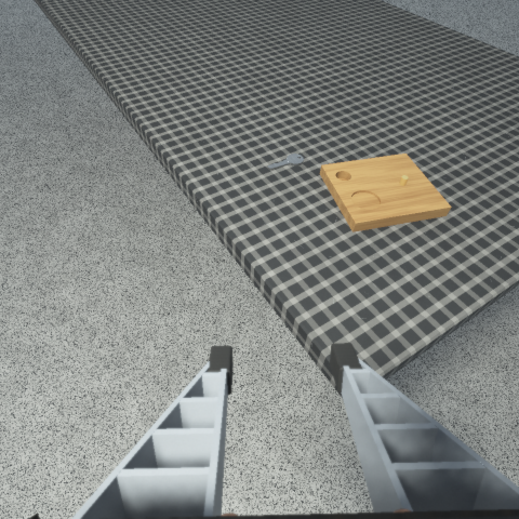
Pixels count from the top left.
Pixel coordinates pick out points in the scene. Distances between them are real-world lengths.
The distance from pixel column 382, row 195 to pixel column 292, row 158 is 12.5 cm.
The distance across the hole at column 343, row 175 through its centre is 1.8 cm.
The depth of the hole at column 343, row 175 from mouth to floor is 1.1 cm.
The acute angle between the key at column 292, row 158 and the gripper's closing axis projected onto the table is 34 deg.
